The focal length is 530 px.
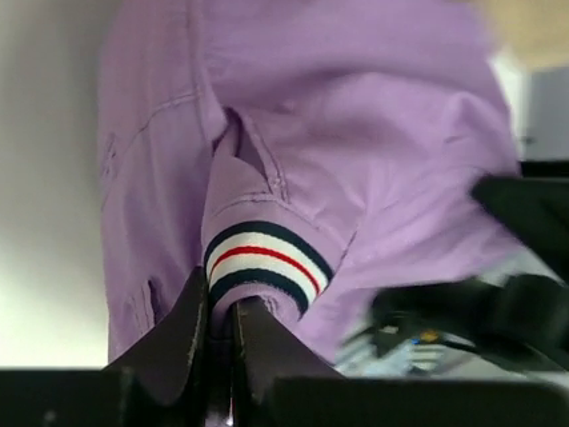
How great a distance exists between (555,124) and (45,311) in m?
0.708

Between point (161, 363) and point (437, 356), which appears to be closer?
point (161, 363)

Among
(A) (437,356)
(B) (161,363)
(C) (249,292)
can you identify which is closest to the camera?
(B) (161,363)

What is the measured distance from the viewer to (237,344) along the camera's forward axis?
92mm

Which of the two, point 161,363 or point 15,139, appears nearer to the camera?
point 161,363

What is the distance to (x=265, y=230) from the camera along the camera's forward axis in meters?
0.143

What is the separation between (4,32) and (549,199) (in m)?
0.303

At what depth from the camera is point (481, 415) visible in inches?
1.34

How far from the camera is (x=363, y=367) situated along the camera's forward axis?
1.757 feet

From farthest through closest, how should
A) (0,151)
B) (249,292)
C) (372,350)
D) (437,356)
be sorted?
1. (437,356)
2. (372,350)
3. (0,151)
4. (249,292)

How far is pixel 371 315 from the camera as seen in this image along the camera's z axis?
0.527 metres

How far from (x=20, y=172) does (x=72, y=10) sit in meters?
0.091

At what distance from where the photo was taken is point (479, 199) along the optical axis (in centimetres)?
31.3

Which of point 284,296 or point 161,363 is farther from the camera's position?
point 284,296

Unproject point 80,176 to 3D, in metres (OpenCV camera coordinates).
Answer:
(-0.117, -0.021, 0.290)

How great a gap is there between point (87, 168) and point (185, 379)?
0.245 metres

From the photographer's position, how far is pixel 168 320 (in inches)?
4.02

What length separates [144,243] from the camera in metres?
0.179

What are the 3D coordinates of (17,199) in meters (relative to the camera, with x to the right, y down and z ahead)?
(-0.143, -0.008, 0.267)

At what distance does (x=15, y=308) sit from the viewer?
0.277 metres

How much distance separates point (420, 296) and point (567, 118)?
0.366 m

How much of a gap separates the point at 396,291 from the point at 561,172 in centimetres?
21.9

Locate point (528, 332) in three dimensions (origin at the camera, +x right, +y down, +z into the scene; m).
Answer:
(0.210, 0.104, 0.474)
